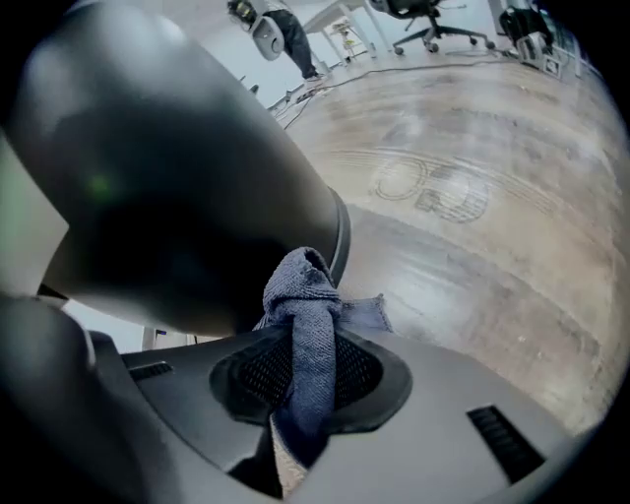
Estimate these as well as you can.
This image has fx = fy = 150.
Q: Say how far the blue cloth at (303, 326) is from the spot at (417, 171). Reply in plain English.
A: 6.7 in
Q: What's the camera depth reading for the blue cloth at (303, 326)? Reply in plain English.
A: About 3.3 in from the camera.
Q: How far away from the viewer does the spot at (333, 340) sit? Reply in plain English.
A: Somewhere near 3.3 in.
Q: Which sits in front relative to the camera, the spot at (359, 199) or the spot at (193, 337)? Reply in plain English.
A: Closer: the spot at (359, 199)
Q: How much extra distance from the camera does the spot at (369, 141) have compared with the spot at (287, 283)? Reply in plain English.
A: 3.7 in, approximately.
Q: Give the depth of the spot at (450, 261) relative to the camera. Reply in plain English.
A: Depth: 3.2 in.
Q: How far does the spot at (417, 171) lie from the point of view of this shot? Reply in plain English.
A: Looks like 4.7 in.
